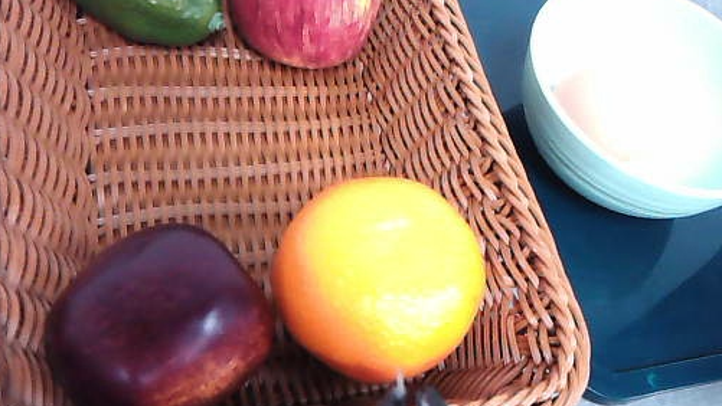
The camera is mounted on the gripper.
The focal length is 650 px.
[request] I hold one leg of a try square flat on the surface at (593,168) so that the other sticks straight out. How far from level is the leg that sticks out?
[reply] 11 deg
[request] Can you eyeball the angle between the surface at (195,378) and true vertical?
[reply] 40 deg
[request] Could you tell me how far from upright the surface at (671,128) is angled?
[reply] 61 deg
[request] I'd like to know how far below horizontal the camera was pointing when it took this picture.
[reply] 55 deg
